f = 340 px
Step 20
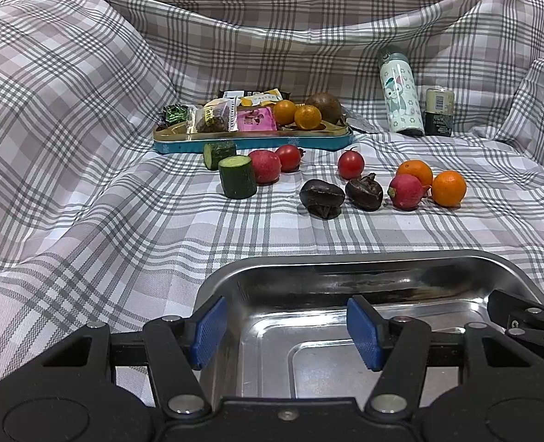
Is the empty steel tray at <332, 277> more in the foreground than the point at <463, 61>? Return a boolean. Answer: True
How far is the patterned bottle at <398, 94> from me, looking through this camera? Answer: Around 22.1 inches.
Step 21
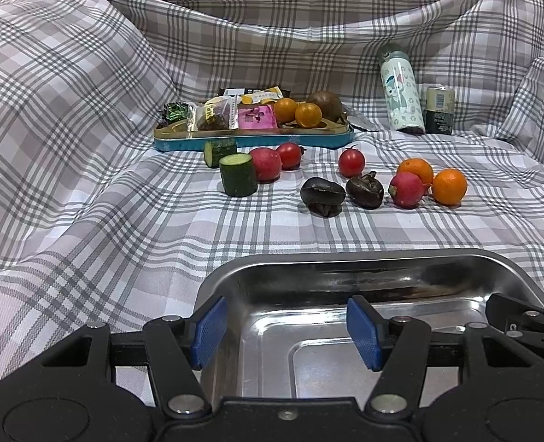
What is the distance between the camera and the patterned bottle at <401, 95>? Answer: Around 21.9 inches.
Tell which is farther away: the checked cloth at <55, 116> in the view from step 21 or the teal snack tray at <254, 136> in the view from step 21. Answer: The teal snack tray.
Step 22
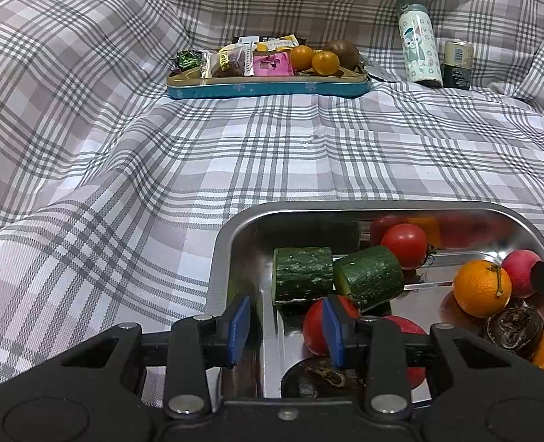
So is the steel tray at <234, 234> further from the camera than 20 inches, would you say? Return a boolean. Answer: False
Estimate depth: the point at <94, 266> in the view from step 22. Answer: Around 6.3 inches.
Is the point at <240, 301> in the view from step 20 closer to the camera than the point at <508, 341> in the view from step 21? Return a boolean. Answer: False
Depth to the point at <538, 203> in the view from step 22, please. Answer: Around 10.4 inches.
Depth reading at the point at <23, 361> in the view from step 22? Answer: Around 4.0 inches.
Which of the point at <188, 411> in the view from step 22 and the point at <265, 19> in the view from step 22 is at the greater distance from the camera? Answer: The point at <265, 19> in the view from step 22.
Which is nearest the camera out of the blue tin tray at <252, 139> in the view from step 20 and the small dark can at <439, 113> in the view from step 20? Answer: The blue tin tray.
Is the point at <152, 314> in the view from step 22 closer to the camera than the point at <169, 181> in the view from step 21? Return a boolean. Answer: True
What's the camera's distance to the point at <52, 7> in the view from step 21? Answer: Around 16.4 inches.
